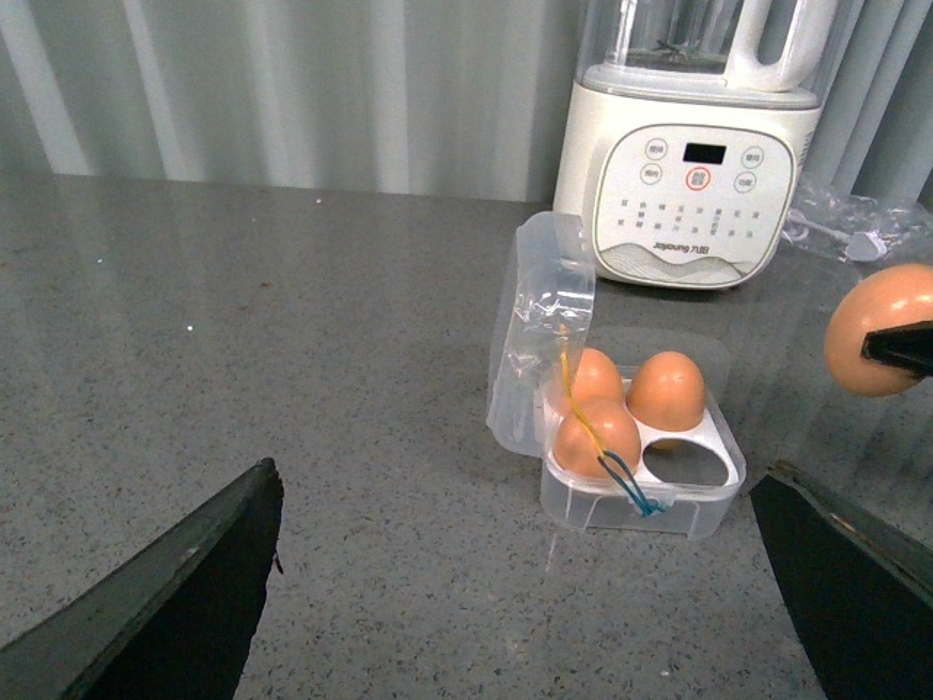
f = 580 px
L/R offset from the gripper to the egg located at (892,298) = 7.2 inches to the right
gripper advance needed to reach the egg located at (892,298) = 6.3 inches
